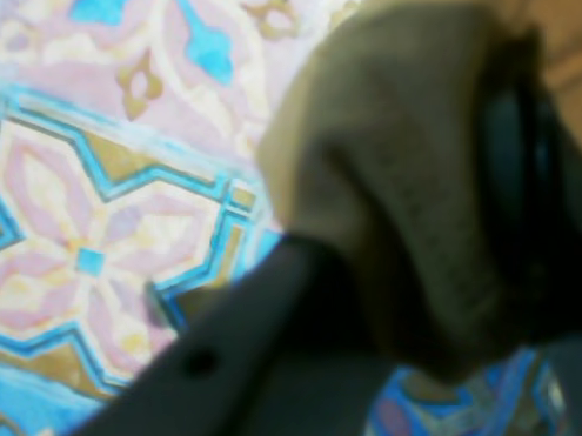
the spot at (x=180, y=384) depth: 71 millimeters
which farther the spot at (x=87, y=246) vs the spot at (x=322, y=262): the spot at (x=87, y=246)
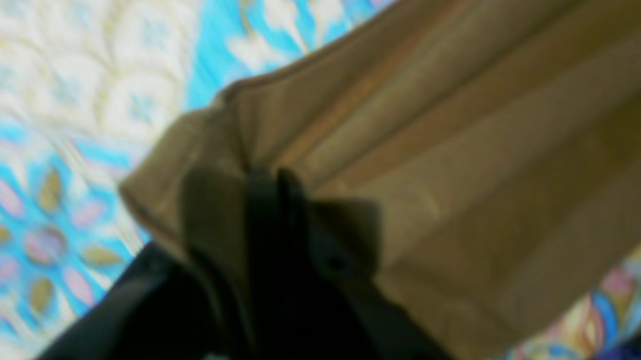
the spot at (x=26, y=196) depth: 155 millimeters
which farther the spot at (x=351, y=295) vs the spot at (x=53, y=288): the spot at (x=53, y=288)
